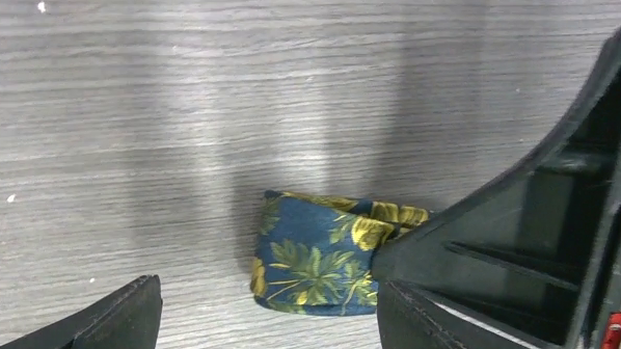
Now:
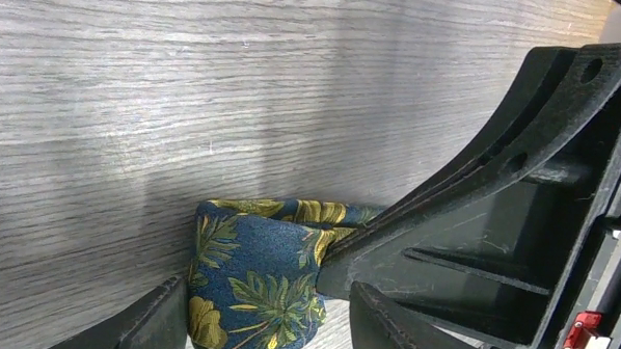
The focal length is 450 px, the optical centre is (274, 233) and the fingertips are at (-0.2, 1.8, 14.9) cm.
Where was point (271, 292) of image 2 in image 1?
[303, 257]
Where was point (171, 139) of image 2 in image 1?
[248, 148]
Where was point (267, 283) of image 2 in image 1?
[299, 249]
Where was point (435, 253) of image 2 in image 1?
[472, 247]
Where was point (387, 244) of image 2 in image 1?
[427, 236]
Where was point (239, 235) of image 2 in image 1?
[279, 211]
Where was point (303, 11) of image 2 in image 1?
[364, 47]
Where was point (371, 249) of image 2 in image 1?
[413, 241]
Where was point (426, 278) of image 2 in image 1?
[464, 272]
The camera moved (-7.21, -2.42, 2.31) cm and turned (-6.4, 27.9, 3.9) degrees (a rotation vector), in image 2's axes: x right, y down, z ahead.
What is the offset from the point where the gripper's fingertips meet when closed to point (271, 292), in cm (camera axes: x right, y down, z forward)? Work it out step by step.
Match in image 1: (303, 257)
Lens distortion: small
Without the rotation = (303, 257) rotated by (6.4, -27.9, -3.9) degrees = (71, 211)
Shift in x = 71 - 271 = -200 px
Pixels from centre = 71 - 274 = -203 px
Depth = (focal length · move right - pixels from centre · move ahead) / shift = (450 · (-7.21) - (-203) · 2.31) / (-200) = (-3244.5 - (-468.93)) / (-200) = -2775.57 / (-200) = 13.9 cm
Right of the camera = (x - centre x) · depth / focal length = (271 - 274) · 13.9 / 450 = -0.1 cm
Down from the camera = (y - centre y) · depth / focal length = (292 - 233) · 13.9 / 450 = 1.8 cm
From the fingertips = (right, down, depth) - fingertips = (-0.1, 1.8, 13.9) - (-0.2, 1.8, 14.9) = (0.1, 0.0, -1.0) cm
Is that point where the fingertips would close? yes
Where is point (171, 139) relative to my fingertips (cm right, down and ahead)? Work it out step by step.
Match in image 1: (248, 148)
Lens distortion: small
Without the rotation = (248, 148) rotated by (6.4, -27.9, -3.9) degrees = (-13, 85)
Shift in x = -13 - 171 = -184 px
Pixels from centre = -13 - 274 = -287 px
Depth = (focal length · move right - pixels from centre · move ahead) / shift = (450 · (-7.21) - (-287) · 2.31) / (-184) = (-3244.5 - (-662.97)) / (-184) = -2581.53 / (-184) = 14.0 cm
Right of the camera = (x - centre x) · depth / focal length = (171 - 274) · 14.0 / 450 = -3.2 cm
Down from the camera = (y - centre y) · depth / focal length = (139 - 233) · 14.0 / 450 = -2.9 cm
From the fingertips = (right, down, depth) - fingertips = (-3.2, -2.9, 14.0) - (-0.2, 1.8, 14.9) = (-3.0, -4.7, -0.9) cm
Is that point where the fingertips would close? no
